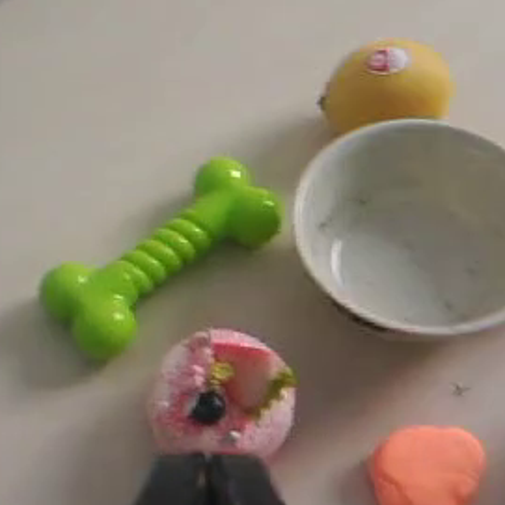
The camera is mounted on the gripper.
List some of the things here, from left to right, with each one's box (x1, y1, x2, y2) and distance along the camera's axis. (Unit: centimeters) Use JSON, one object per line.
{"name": "green bone toy", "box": [39, 158, 281, 362], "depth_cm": 45.3}
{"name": "pink donut toy", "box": [147, 328, 296, 458], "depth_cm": 40.9}
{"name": "yellow toy ball", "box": [319, 39, 455, 134], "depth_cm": 49.7}

